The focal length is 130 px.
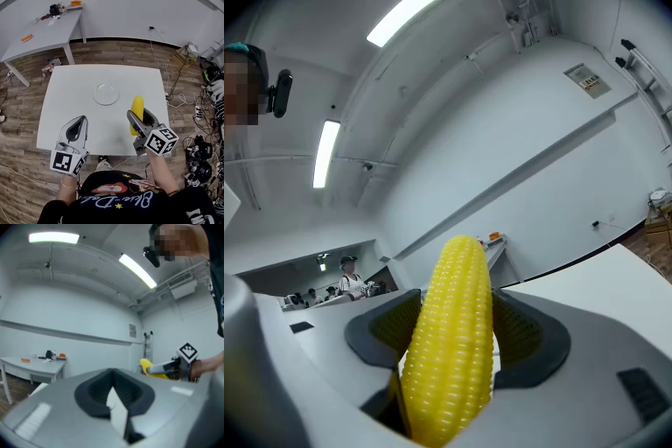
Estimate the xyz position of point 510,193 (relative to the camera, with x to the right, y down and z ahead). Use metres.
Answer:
(0.818, -0.399, 1.602)

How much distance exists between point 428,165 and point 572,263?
2.631 m

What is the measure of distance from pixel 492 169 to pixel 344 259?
243.5 cm

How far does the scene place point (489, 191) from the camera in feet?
5.753

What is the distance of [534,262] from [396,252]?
2945 millimetres

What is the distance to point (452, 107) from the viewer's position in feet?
5.568

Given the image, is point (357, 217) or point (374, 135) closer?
point (374, 135)

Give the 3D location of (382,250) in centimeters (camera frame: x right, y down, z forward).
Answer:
(-166.0, 67.5, 316.5)

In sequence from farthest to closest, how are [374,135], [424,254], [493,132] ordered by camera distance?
[424,254] → [374,135] → [493,132]

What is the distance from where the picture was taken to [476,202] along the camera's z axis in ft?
6.211

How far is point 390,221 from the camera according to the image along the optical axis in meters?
3.002

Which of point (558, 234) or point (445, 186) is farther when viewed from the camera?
point (445, 186)

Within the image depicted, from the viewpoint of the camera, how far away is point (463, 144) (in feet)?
5.689

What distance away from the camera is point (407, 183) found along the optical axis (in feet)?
8.147

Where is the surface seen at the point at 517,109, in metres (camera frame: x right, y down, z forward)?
(0.859, -1.456, 1.230)

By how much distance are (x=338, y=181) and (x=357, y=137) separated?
1.159 m

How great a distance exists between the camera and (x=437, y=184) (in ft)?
6.907

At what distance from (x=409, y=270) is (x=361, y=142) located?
9.609 feet

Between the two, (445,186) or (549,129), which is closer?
(549,129)

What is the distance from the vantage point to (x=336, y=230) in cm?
254.3

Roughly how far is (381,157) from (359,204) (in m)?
1.414

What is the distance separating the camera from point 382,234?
3.339 metres

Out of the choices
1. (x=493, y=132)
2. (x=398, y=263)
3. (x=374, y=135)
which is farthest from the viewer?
(x=398, y=263)
